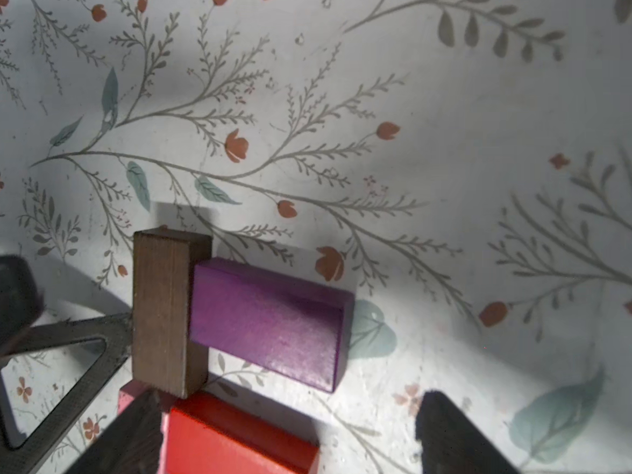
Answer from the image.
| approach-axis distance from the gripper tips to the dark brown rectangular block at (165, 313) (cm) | 4.9 |
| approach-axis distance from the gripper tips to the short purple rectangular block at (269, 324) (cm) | 3.2 |
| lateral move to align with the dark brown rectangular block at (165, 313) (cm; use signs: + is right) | -5.2 |
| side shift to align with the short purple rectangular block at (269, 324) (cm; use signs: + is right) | -1.0 |
